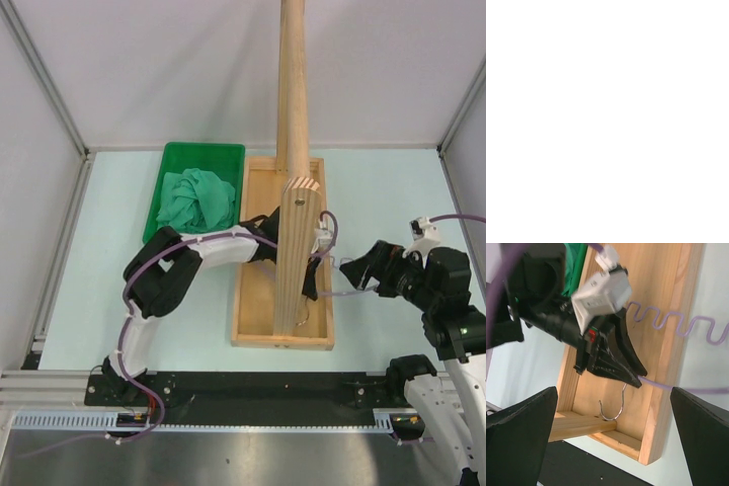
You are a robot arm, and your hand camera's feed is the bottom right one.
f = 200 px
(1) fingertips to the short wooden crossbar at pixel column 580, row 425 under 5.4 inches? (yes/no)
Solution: No
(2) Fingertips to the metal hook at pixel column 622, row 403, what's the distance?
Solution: About 242 millimetres
